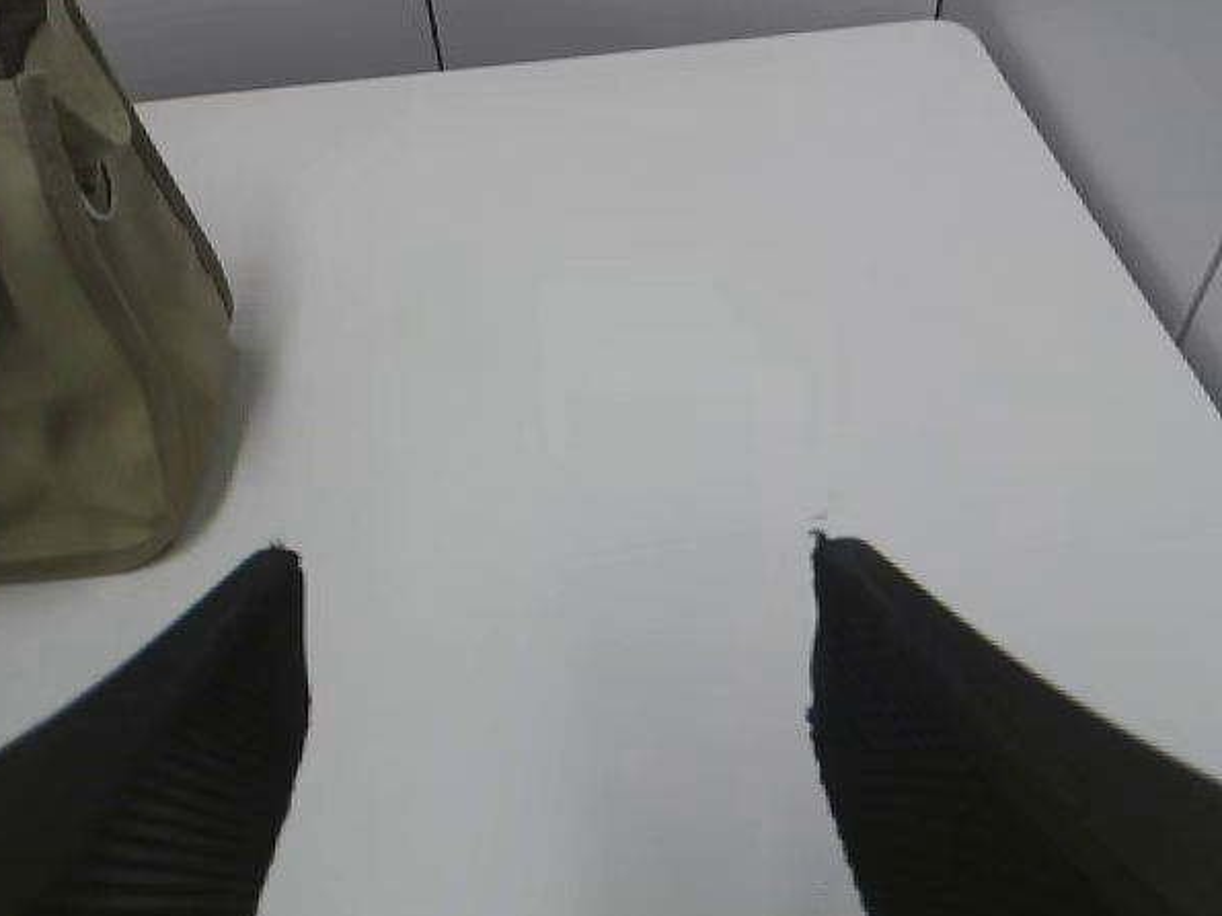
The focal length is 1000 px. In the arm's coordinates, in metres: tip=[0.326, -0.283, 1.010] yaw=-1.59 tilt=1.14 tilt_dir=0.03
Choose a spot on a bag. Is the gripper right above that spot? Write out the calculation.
Bag: at (31, 313)
Where the gripper would land: below the image
Offset right in the image ≈ -0.197 m
Offset up in the image ≈ 0.205 m
Image right, in the arm's axes = (cos(yaw), sin(yaw)) = (cos(-1.59), sin(-1.59)) = (-0.019, -1.000)
Image up, in the arm's axes = (-sin(yaw), cos(yaw)) = (1.000, -0.019)
Move = offset right * image right + offset up * image up = -0.197 * (-0.019, -1.000) + 0.205 * (1.000, -0.019) = (0.209, 0.193) m
Target = tip + move = (0.326, -0.283) + (0.209, 0.193) = (0.535, -0.090) m
Distance to move = sqrt(0.209^2 + 0.193^2) = 0.284 m
Lined up (within 0.02 m)? 0.284 >= 0.02, so no
